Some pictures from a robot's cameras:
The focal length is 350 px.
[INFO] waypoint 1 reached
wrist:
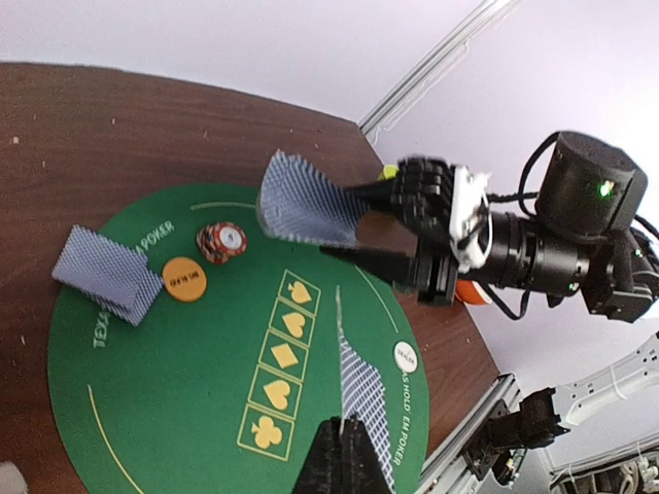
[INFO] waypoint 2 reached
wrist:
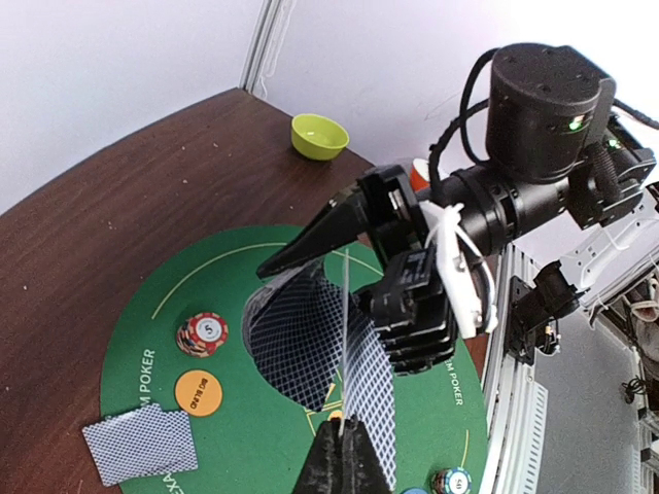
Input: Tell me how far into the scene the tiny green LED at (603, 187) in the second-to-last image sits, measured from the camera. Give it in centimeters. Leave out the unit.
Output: 16.6
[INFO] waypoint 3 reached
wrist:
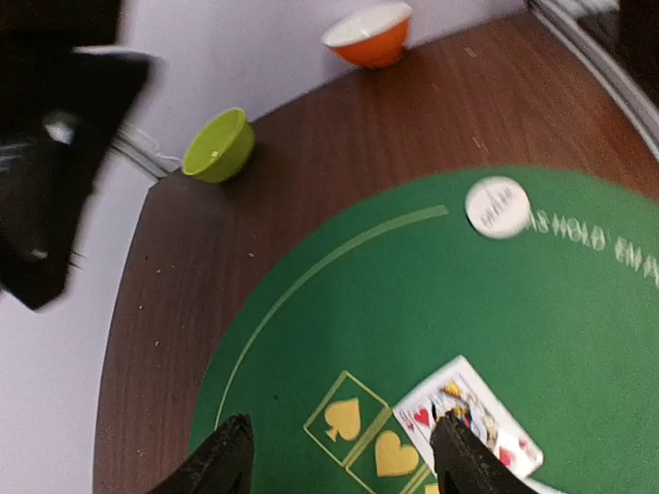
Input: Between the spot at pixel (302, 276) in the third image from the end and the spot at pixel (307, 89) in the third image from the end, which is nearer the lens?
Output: spot at pixel (302, 276) in the third image from the end
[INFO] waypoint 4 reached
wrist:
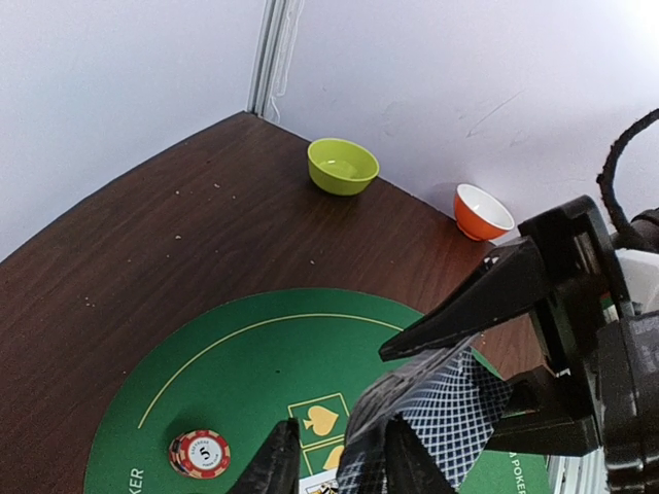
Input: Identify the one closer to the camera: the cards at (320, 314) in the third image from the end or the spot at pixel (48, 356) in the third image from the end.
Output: cards at (320, 314) in the third image from the end
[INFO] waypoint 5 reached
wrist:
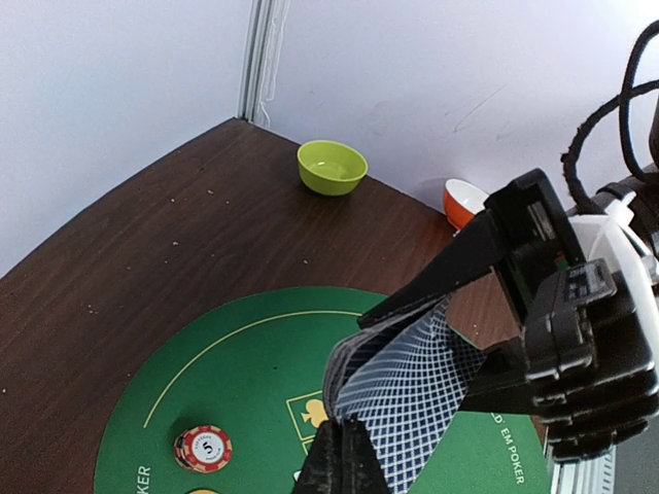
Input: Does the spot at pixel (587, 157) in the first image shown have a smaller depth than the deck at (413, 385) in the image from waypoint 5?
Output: no
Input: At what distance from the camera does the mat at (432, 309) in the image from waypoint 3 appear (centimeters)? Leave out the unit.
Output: 23.1
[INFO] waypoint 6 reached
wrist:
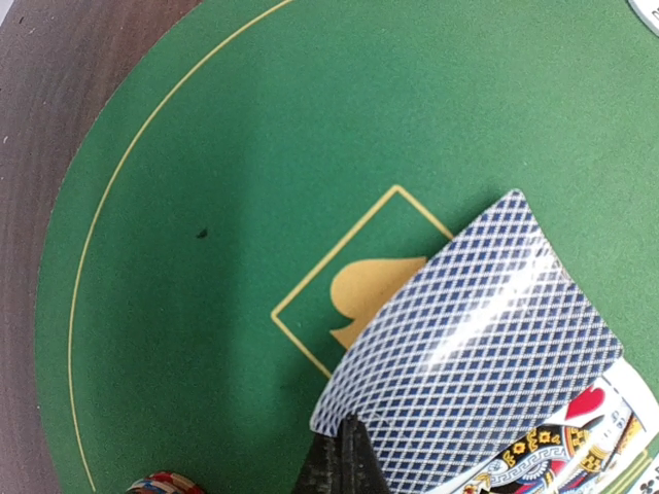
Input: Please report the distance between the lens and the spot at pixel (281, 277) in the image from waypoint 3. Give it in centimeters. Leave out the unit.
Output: 31.3
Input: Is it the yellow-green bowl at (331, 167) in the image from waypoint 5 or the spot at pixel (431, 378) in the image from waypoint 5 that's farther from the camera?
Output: yellow-green bowl at (331, 167) in the image from waypoint 5
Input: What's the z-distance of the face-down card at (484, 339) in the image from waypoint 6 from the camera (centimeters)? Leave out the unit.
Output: 8.5
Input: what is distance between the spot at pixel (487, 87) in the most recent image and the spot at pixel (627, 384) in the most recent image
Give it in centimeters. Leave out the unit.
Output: 10.5
